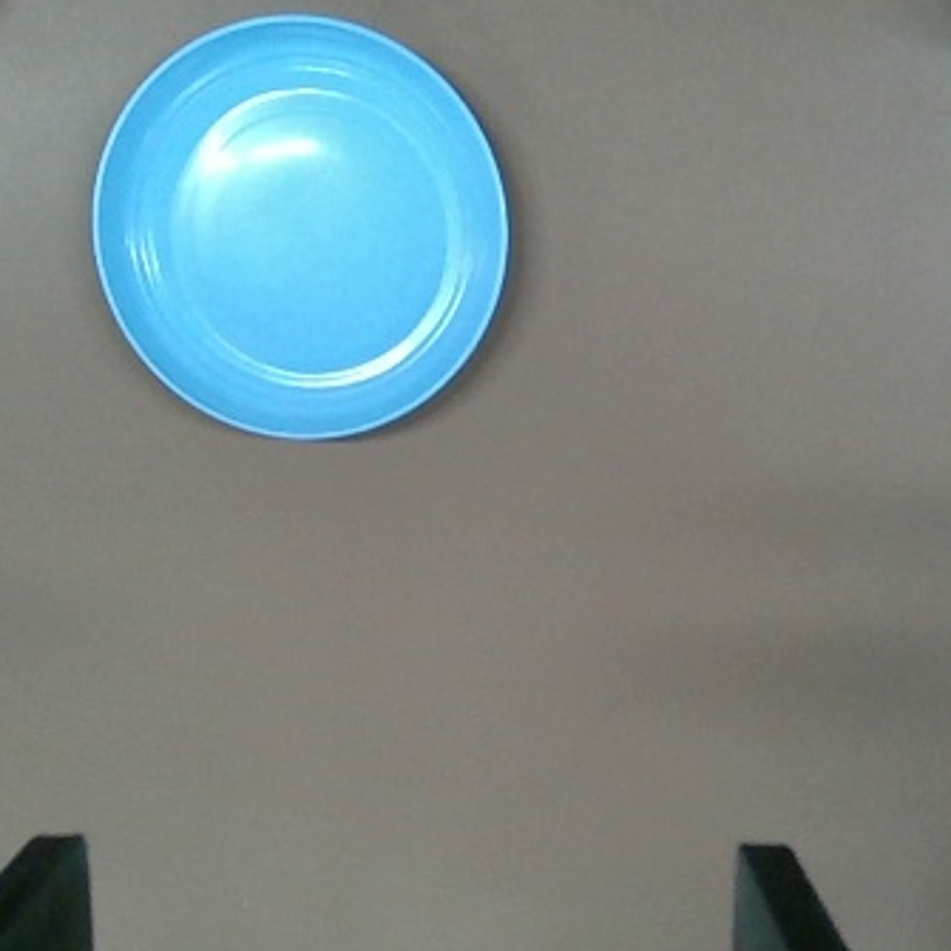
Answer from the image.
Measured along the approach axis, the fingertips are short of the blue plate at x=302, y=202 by 39 cm.
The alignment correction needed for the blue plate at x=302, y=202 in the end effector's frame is 8 cm left and 15 cm up.
